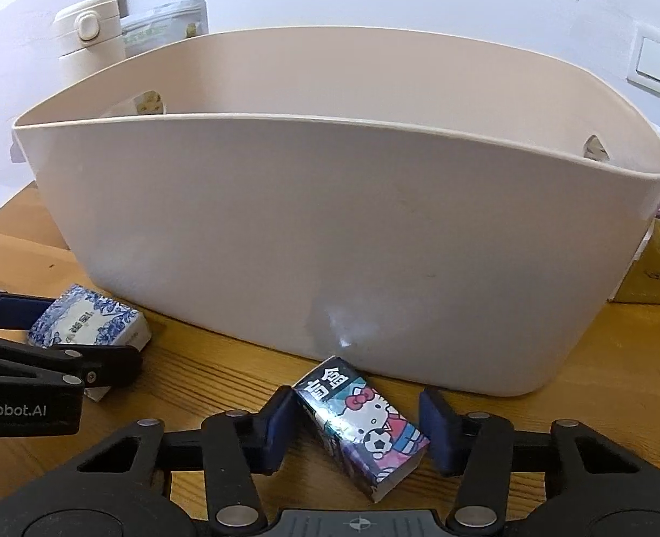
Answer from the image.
Estimate how far from the lens the spot at (x=466, y=302) is. Tell me briefly. -> Relative to the camera, the spot at (x=466, y=302) sits at a depth of 4.7 in.
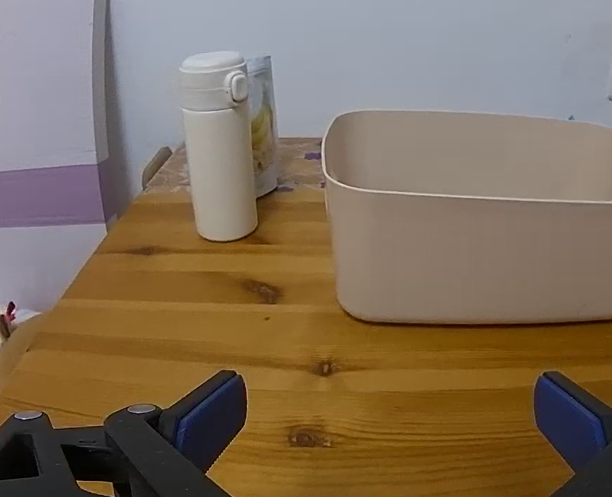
Estimate how far from the lens the spot at (x=585, y=442) is. Tell me briefly. -> Relative to the camera, the spot at (x=585, y=442) sits at a depth of 3.9 in.
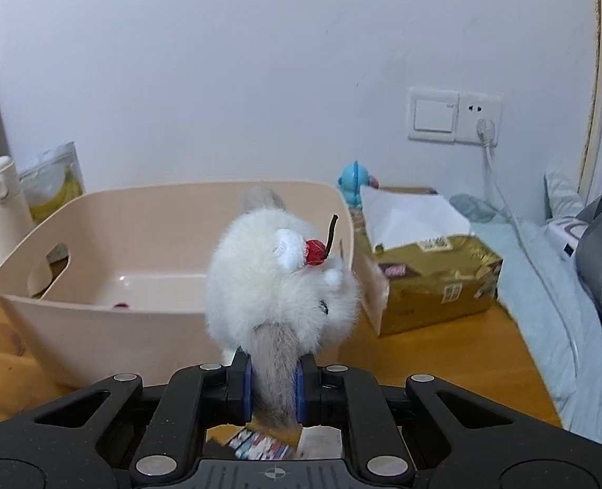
Estimate how far from the lens the spot at (x=447, y=337) is. Tell me briefly. -> Relative to the camera, the spot at (x=447, y=337) sits at a depth of 14.1 in.
